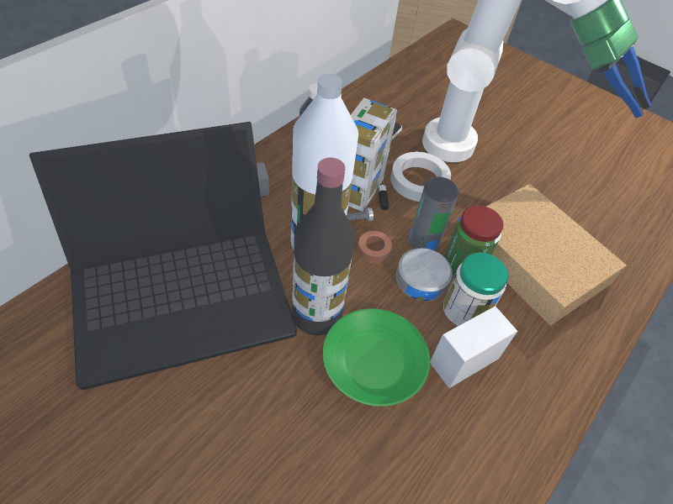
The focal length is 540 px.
Any idea how far the laptop at (163, 250) is from the surface at (521, 206) in centimetres? Just the number.
Answer: 59.6
Range to the plate at (376, 357) in centimetres? Just the number.
Answer: 77.6
how far away is the box at (472, 346) from the camera in this shot
[centimetres] Just the number.
Answer: 70.9
please estimate depth for the surface at (18, 165)
[centimetres] Just the number.
Answer: 87.8
Report the depth difference of the surface at (521, 206) with respect to the surface at (110, 460). [centimetres] Just the number.
Answer: 25.4
For this image, determine the depth of the laptop at (163, 250). [centimetres] Just the number.
Answer: 85.2
Does the surface at (113, 150) fall at a range of less than 40 cm from the camera? Return a boolean.
Answer: false
